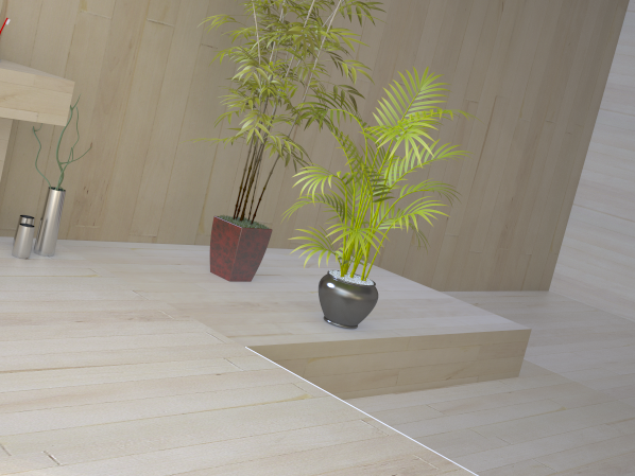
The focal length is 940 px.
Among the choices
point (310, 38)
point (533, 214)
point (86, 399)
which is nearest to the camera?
point (86, 399)

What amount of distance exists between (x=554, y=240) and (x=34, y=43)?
5.07 metres

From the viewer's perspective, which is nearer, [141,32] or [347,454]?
[347,454]

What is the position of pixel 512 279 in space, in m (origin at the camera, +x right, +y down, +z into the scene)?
(1.51, 0.32, 7.50)

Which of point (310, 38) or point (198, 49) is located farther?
point (198, 49)

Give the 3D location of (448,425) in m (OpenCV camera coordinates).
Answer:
(0.53, 0.77, 3.98)

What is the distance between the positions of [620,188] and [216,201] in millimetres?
3944

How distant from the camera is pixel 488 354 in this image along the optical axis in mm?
4726

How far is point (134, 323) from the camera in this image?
11.0 ft

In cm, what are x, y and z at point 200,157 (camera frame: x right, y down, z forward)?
(-60, -42, 480)

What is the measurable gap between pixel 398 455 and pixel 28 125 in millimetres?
2245

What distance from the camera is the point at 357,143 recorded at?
5673mm

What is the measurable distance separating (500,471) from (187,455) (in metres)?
1.62

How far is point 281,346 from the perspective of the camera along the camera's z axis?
11.7ft

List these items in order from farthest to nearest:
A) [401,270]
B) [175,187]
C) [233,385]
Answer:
[401,270] > [175,187] > [233,385]

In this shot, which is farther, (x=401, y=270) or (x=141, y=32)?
(x=401, y=270)

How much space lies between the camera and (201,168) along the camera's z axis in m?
4.82

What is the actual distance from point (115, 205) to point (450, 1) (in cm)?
268

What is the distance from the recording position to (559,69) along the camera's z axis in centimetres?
712

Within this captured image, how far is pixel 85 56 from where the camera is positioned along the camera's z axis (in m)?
4.12

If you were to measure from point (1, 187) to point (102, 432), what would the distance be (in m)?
1.96

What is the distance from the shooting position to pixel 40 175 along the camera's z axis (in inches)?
163

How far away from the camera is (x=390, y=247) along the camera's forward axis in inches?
245
